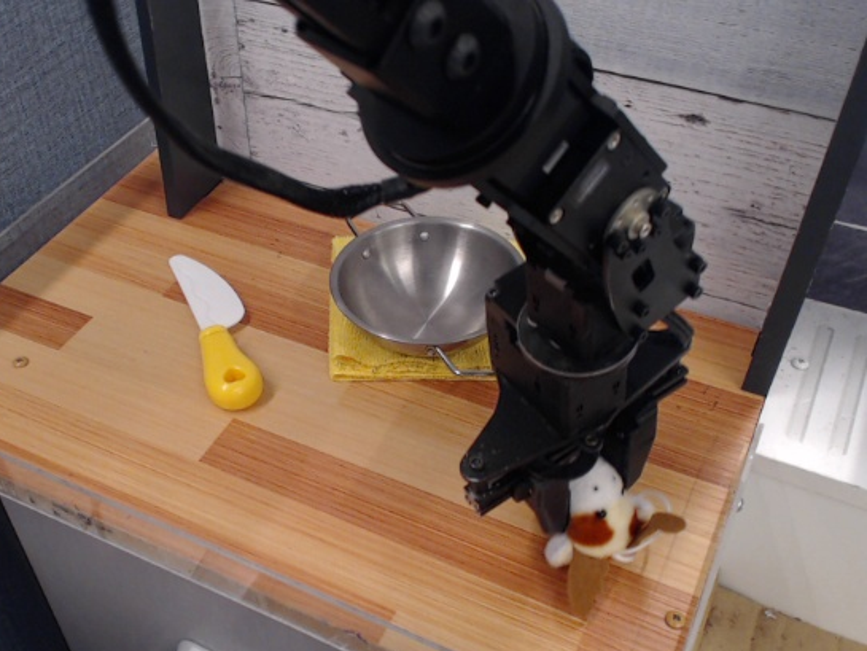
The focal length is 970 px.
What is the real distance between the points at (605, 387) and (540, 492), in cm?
4.8
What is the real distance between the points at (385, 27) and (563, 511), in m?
0.253
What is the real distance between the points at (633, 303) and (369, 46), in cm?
14.0
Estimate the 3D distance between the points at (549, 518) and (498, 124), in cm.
21.8
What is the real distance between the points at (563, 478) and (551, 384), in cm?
4.6
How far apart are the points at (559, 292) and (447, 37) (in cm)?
13.1
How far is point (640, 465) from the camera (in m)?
0.397
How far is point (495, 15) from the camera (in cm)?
18.3
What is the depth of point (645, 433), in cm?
37.5
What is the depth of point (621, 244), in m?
0.257
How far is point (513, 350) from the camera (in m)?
0.346
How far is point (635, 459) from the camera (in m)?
0.388
